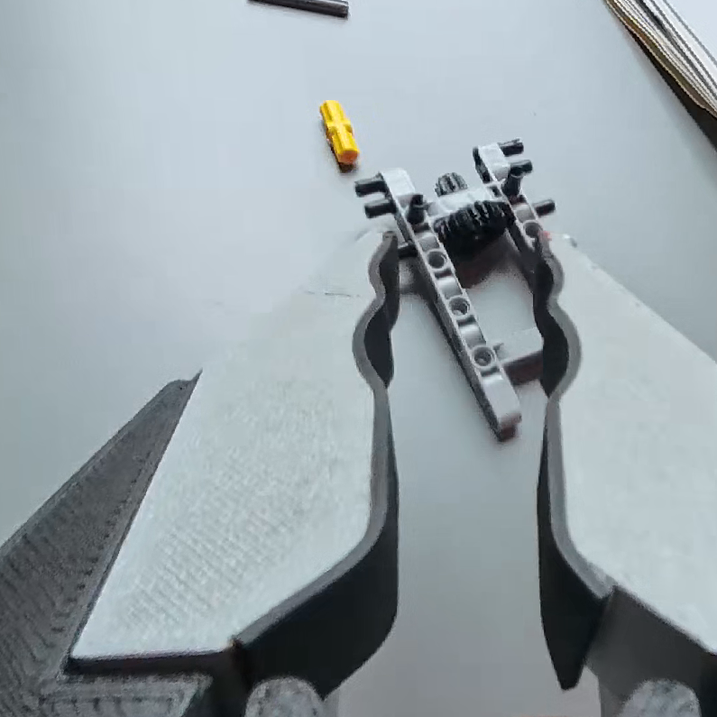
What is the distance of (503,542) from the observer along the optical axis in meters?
0.182

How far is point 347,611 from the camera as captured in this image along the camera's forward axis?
7.2 centimetres

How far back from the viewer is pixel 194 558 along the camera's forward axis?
76 millimetres

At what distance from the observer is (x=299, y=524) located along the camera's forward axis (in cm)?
7.8

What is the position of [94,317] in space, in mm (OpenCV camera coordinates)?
(-71, -13, 216)

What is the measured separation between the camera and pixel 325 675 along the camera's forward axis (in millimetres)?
75

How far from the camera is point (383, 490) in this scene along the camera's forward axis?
8.1 centimetres

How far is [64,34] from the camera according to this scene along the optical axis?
27.2 cm

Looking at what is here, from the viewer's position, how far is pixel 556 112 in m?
0.255

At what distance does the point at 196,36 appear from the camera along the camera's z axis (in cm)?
27.3
